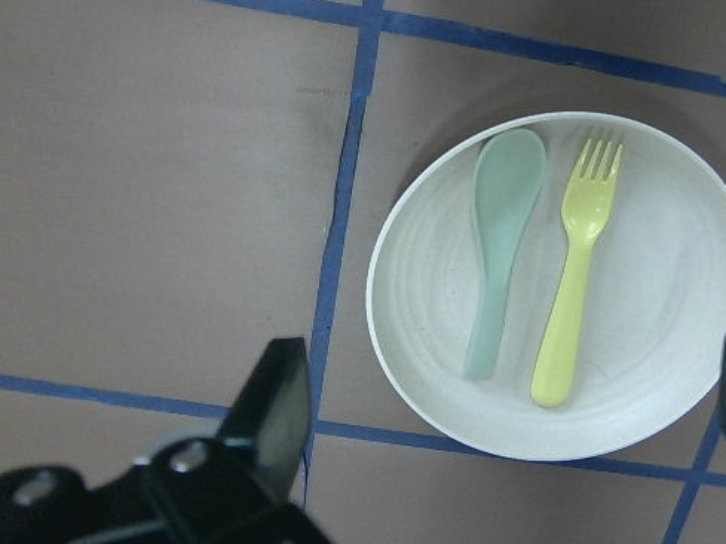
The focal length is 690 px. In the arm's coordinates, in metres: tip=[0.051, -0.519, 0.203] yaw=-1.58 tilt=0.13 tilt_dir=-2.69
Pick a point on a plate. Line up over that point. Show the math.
Plate: pixel (670, 290)
Where the gripper would land: (472, 141)
Gap right in the picture ~ 0.108 m
Gap up in the picture ~ -0.092 m
Picture right, in the arm's axes = (cos(yaw), sin(yaw)) = (cos(-1.58), sin(-1.58)) = (-0.009, -1.000)
Picture up, in the arm's axes = (-sin(yaw), cos(yaw)) = (1.000, -0.009)
Move = gap right * picture right + gap up * picture up = 0.108 * (-0.009, -1.000) + (-0.092) * (1.000, -0.009) = (-0.093, -0.107) m
Goal = tip + move = (0.051, -0.519) + (-0.093, -0.107) = (-0.042, -0.626) m
Distance to move = sqrt((-0.093)**2 + (-0.107)**2) = 0.142 m
Lined up before moving (within 0.02 m)? 0.142 >= 0.02, so no
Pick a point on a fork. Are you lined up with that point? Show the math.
Fork: pixel (591, 186)
Where the gripper would land: (472, 141)
Gap right in the picture ~ 0.059 m
Gap up in the picture ~ -0.026 m
Picture right, in the arm's axes = (cos(yaw), sin(yaw)) = (cos(-1.58), sin(-1.58)) = (-0.009, -1.000)
Picture up, in the arm's axes = (-sin(yaw), cos(yaw)) = (1.000, -0.009)
Move = gap right * picture right + gap up * picture up = 0.059 * (-0.009, -1.000) + (-0.026) * (1.000, -0.009) = (-0.027, -0.059) m
Goal = tip + move = (0.051, -0.519) + (-0.027, -0.059) = (0.024, -0.578) m
Distance to move = sqrt((-0.027)**2 + (-0.059)**2) = 0.065 m
Lined up (within 0.02 m)? 0.065 >= 0.02, so no
